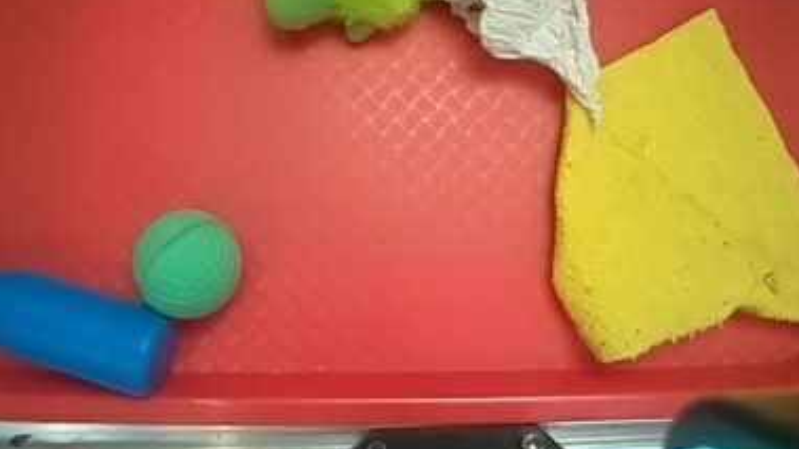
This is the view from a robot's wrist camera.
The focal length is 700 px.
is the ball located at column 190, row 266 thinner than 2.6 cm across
No.

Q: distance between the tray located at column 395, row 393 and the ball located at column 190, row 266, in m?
0.092 m or so.

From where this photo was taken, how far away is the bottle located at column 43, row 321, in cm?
It's about 24.8 cm away.

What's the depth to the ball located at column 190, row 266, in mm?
Looks like 249 mm.

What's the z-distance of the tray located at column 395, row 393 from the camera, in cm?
It's about 27.3 cm away.

